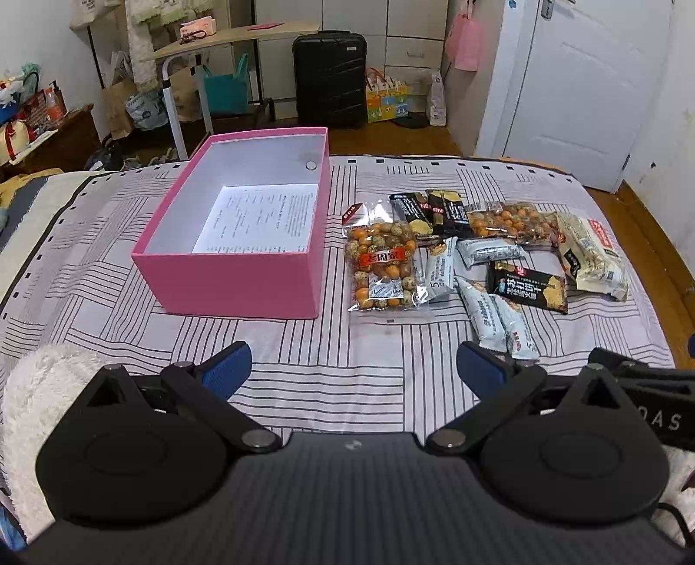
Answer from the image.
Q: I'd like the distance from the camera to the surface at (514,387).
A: 7.8 centimeters
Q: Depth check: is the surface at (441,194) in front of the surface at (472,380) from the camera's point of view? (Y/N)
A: N
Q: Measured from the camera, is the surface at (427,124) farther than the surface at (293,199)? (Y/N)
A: Y
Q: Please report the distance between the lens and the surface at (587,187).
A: 144.2 centimeters
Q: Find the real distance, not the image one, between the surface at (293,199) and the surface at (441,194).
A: 24.4 centimeters
